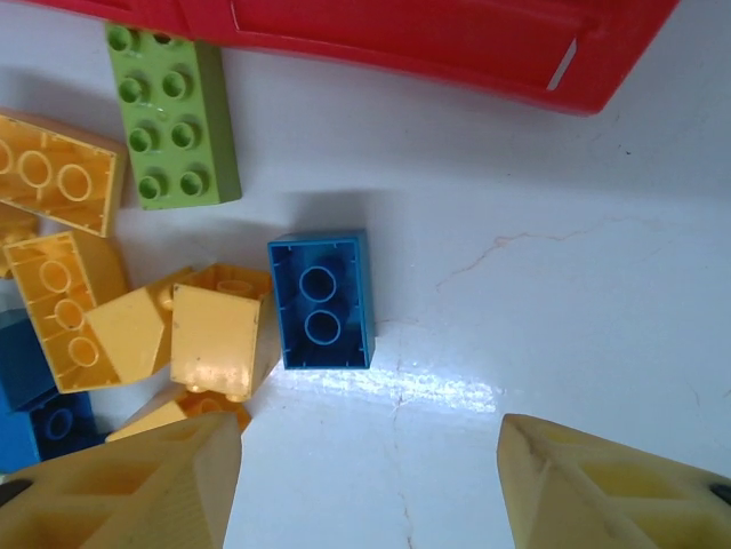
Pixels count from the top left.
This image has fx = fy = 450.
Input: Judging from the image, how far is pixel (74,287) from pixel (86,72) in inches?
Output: 3.3 in
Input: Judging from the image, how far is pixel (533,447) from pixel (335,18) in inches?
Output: 4.5 in
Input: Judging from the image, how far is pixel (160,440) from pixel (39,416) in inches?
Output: 6.0 in
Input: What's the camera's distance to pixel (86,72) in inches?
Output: 6.8 in
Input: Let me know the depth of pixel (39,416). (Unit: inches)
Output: 7.4 in
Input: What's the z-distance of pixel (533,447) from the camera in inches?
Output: 3.0 in
